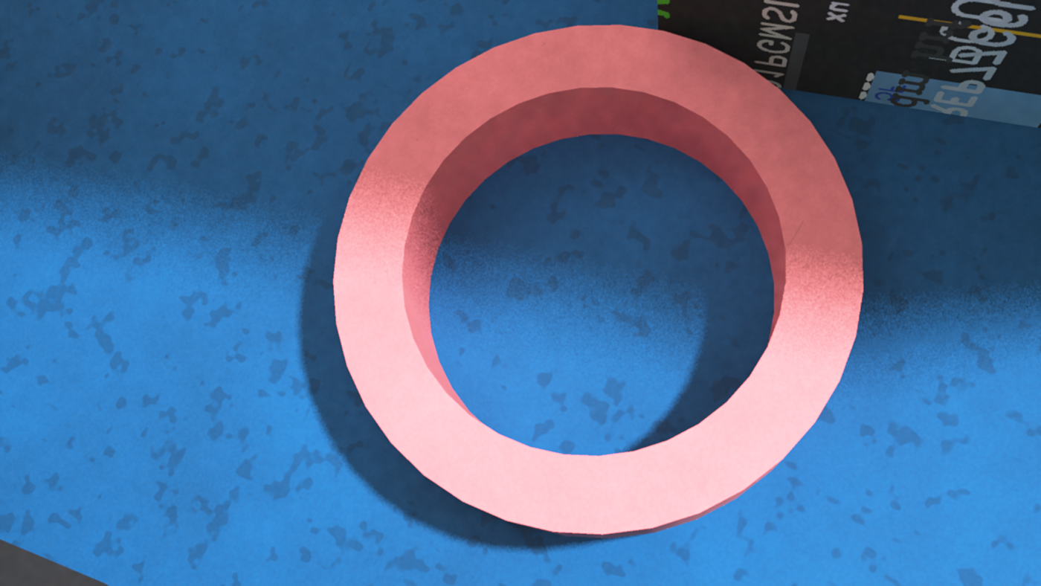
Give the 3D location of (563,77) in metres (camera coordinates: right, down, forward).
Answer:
(0.009, -0.045, 0.217)

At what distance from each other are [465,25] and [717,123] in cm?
7.3

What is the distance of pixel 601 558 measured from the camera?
0.704ft

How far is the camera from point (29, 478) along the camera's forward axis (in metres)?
0.24

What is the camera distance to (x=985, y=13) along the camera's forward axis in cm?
18.8

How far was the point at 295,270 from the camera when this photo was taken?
0.24 m

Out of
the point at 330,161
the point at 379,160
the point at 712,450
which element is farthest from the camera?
the point at 330,161

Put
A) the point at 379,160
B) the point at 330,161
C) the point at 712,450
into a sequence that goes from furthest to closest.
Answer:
1. the point at 330,161
2. the point at 379,160
3. the point at 712,450

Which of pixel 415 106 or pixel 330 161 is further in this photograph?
pixel 330 161

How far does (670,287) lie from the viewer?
0.23 m

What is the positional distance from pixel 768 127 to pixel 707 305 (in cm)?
4.1

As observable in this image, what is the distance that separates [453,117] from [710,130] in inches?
2.10

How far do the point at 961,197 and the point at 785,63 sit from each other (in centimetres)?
4.7

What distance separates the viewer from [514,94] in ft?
0.71

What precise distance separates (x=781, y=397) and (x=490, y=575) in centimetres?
7.1

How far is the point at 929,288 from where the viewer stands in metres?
0.22

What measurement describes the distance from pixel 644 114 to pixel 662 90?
1.1 centimetres

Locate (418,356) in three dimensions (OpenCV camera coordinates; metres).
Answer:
(-0.020, 0.013, 0.206)

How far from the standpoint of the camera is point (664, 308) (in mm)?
226

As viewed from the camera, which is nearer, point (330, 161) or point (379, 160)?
point (379, 160)

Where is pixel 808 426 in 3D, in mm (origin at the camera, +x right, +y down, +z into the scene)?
(53, 25, 192)

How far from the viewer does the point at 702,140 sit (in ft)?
0.73
